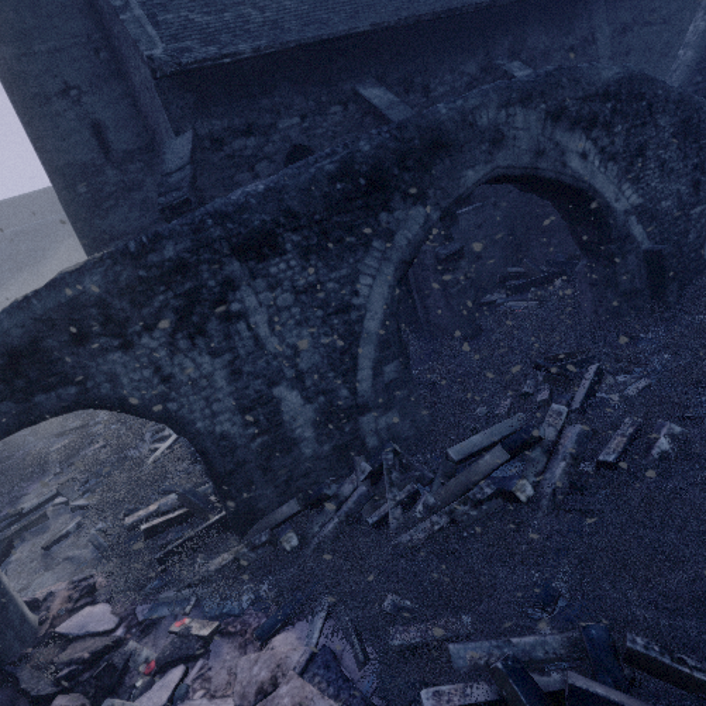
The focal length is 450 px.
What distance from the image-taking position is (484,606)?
430cm

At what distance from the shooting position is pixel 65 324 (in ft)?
15.6

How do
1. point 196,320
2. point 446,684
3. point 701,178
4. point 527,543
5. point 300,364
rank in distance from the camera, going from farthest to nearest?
1. point 701,178
2. point 300,364
3. point 196,320
4. point 527,543
5. point 446,684

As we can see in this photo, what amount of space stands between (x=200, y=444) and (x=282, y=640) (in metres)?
2.36

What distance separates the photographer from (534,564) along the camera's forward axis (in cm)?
481

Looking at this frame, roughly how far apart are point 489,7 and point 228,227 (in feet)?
34.4

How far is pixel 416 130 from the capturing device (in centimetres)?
615

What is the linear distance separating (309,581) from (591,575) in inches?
115

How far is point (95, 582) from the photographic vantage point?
6.48 meters

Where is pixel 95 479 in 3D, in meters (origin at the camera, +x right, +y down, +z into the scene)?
(-5.91, 2.88, 9.98)

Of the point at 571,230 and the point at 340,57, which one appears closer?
the point at 571,230

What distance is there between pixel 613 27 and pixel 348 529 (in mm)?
17173

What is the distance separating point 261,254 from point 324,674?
4499 millimetres

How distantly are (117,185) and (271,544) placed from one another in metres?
8.88

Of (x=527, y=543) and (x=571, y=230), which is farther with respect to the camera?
(x=571, y=230)

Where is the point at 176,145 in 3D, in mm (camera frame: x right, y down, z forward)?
(-3377, -3956, 8235)

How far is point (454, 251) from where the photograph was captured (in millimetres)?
10167

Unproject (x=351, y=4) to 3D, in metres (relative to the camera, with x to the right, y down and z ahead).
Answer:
(-0.06, -7.92, 10.00)

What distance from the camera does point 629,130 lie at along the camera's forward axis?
777cm

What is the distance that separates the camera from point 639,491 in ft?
17.1

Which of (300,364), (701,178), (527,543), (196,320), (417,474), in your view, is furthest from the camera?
(701,178)

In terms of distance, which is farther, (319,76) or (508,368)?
(319,76)

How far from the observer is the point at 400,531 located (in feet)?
18.3
